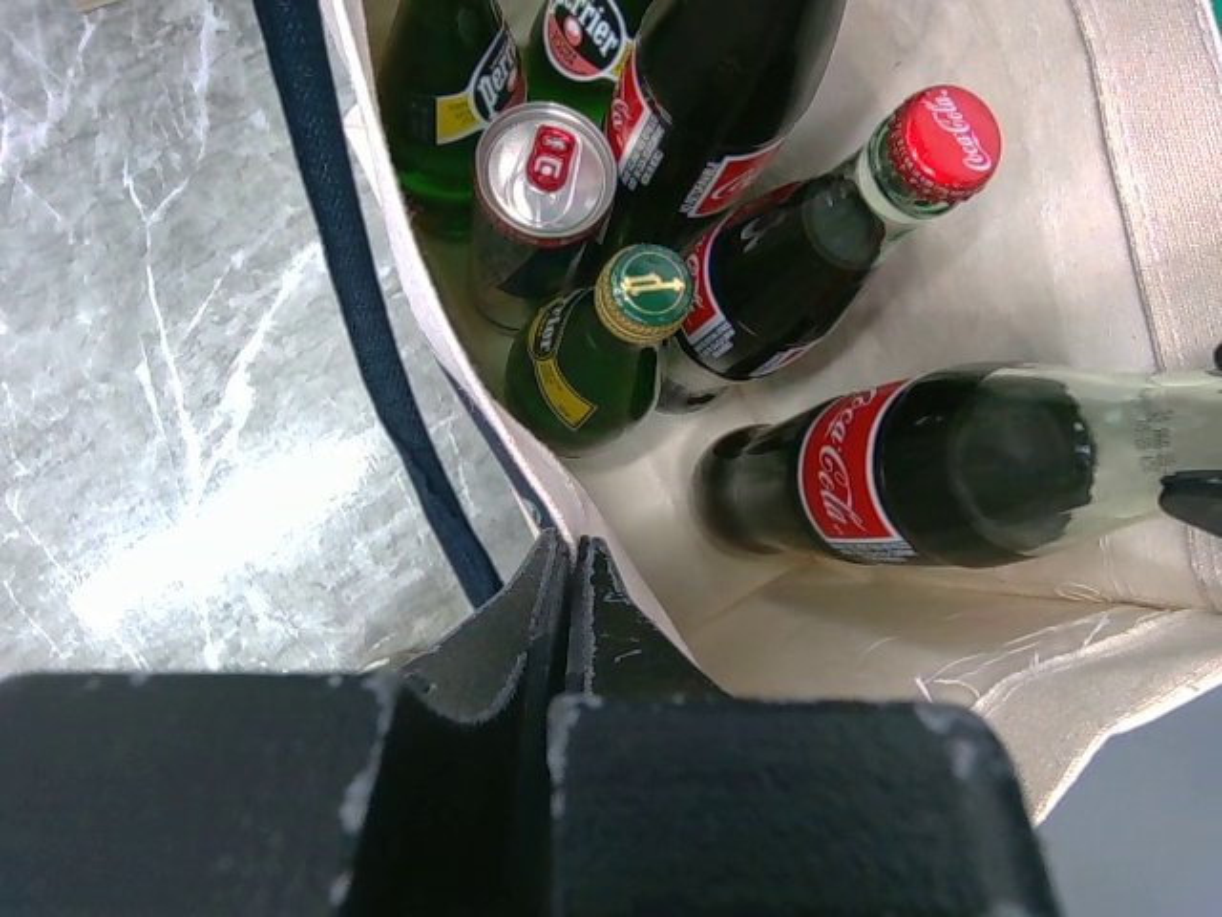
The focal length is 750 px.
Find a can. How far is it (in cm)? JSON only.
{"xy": [545, 163], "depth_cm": 27.0}
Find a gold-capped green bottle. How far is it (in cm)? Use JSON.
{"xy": [583, 362], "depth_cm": 26.3}
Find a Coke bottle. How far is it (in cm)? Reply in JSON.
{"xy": [783, 266], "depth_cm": 23.5}
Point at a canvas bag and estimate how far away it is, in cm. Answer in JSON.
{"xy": [1083, 262], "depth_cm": 20.7}
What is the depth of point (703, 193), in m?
0.27
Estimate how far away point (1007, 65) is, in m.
0.22
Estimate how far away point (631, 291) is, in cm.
21.6
